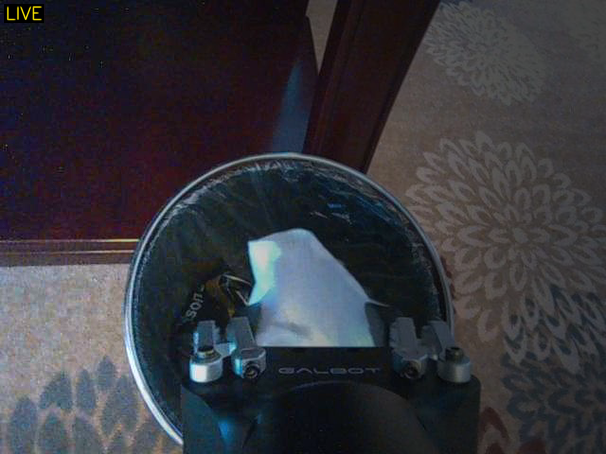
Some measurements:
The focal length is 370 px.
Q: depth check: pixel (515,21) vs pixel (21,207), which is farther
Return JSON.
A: {"result": "pixel (515,21)"}
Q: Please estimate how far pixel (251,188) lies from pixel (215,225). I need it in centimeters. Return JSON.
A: {"result_cm": 4.9}
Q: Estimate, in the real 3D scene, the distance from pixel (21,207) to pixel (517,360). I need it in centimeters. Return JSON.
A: {"result_cm": 69.8}
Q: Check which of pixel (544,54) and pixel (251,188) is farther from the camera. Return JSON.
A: {"result": "pixel (544,54)"}
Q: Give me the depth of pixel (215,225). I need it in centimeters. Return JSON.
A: {"result_cm": 32.0}
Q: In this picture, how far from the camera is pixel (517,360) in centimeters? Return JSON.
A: {"result_cm": 55.1}
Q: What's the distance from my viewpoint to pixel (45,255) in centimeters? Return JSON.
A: {"result_cm": 44.6}
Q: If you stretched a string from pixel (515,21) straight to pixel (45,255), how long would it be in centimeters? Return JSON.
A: {"result_cm": 115.5}
